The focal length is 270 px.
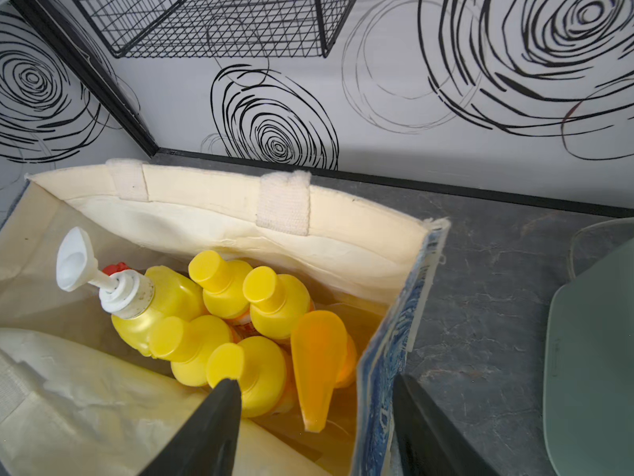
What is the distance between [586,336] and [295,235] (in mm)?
311

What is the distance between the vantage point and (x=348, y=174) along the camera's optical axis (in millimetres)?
588

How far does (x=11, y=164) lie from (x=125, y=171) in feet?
1.81

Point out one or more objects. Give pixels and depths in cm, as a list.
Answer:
- yellow pump bottle [165,296]: 23.5 cm
- amber pump bottle [318,357]: 14.2 cm
- pale green appliance [621,350]: 22.1 cm

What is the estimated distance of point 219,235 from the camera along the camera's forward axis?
23.0 cm

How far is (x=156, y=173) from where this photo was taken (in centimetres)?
22.5

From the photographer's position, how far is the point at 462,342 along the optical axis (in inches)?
14.38

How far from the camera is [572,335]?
289mm

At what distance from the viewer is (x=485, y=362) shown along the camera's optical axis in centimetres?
34.8

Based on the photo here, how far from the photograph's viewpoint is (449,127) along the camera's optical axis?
0.43m

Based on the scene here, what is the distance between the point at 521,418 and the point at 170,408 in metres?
0.38

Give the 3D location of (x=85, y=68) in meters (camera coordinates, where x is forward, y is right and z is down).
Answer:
(0.607, -0.532, -0.364)

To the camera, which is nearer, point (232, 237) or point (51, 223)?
point (232, 237)

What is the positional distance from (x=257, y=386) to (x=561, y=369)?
1.078 ft

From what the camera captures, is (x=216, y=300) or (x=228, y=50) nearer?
(x=216, y=300)

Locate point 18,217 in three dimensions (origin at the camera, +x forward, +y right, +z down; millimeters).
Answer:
(226, -256, -17)

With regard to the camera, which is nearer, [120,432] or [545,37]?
[120,432]

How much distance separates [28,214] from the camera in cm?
23.3
